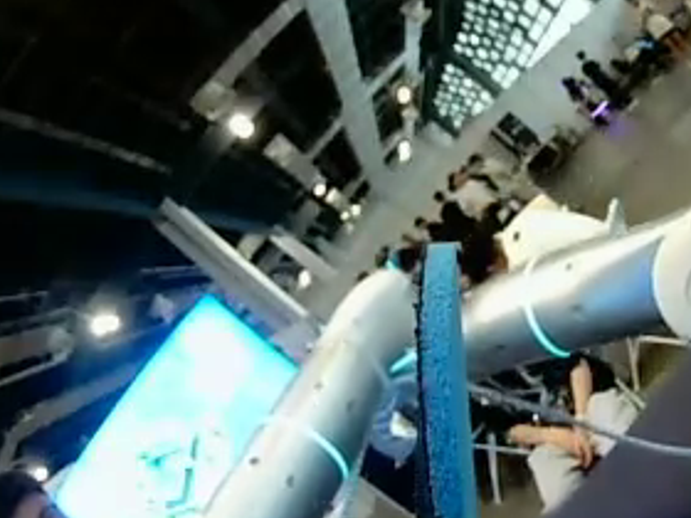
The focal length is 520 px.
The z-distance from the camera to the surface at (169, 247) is 7.62m.
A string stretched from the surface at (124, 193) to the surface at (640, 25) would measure 7.25m.
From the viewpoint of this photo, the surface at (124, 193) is 6.37m away.
